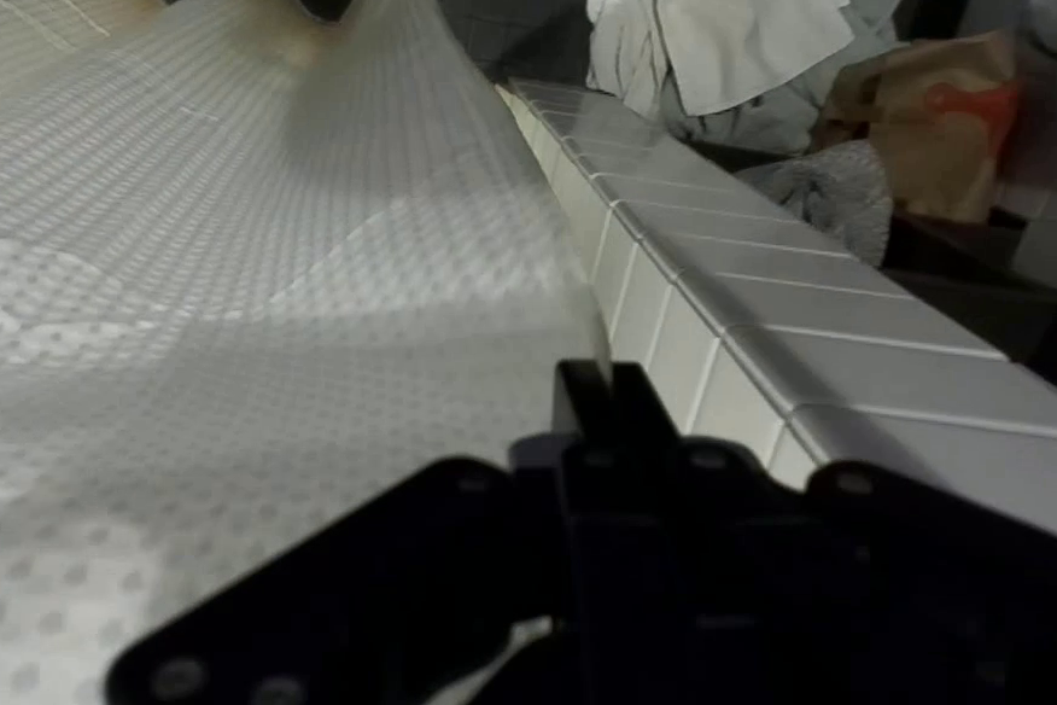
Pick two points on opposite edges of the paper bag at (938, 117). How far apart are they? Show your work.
Actual size: about 22.0 cm
Edge pixels: (832, 90), (1007, 135)
Apparent size = sqrt((1007 - 832)^2 + (135 - 90)^2) = 181 px
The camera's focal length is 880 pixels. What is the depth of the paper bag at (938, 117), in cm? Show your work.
Distance from the camera = focal length * actual size / apparent size = 880 * 22.0 / 181 = 107.0 cm
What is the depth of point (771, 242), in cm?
54.6
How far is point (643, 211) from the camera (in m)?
0.58
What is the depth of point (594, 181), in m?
0.67
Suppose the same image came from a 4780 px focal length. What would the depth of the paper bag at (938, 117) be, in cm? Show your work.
Distance from the camera = focal length * actual size / apparent size = 4780 * 22.0 / 181 = 581.0 cm
